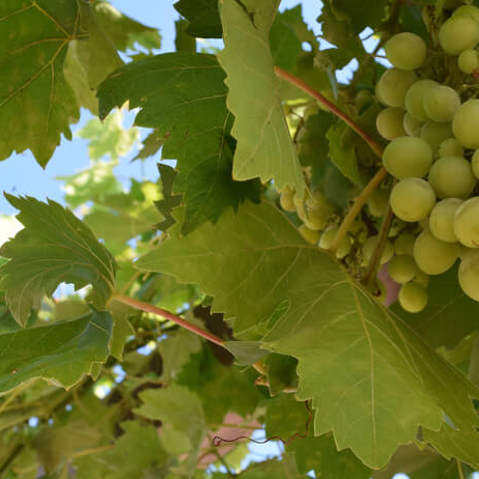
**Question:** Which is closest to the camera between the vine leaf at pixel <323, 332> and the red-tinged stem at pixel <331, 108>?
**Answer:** the vine leaf

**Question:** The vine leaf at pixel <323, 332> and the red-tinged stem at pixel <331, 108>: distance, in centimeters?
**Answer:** 9.5 cm

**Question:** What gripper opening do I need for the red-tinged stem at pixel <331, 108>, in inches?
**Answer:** 0.1 in

